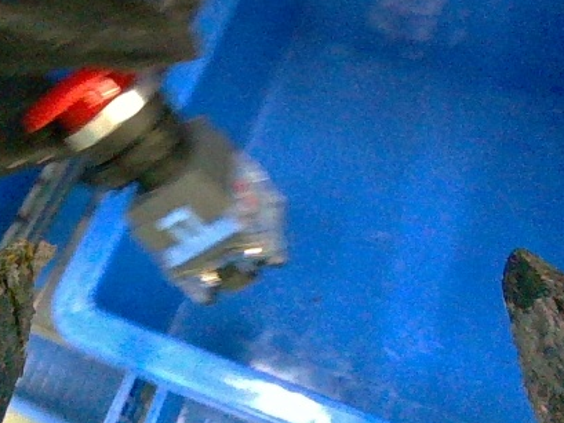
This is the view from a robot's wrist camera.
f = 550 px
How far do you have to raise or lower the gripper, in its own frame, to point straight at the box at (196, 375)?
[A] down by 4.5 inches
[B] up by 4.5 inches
A
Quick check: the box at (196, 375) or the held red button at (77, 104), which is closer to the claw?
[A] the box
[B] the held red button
B
